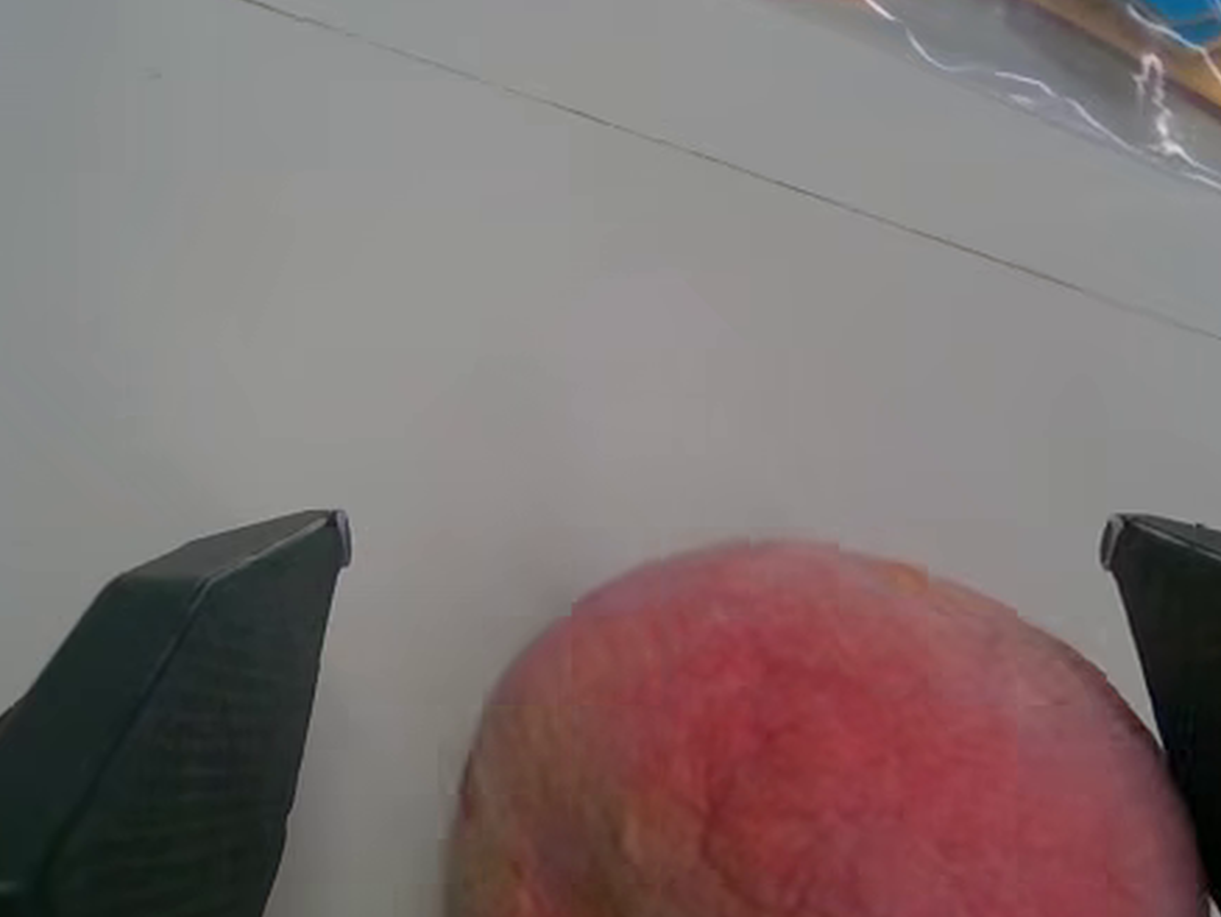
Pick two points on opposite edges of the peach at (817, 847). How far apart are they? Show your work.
Actual size ~ 5.5 cm
Opposite edges: (452, 847), (1191, 847)
Apparent size = 1191 - 452 = 739 px
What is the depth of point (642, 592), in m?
0.09
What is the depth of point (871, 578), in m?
0.09
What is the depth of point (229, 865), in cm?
7.2
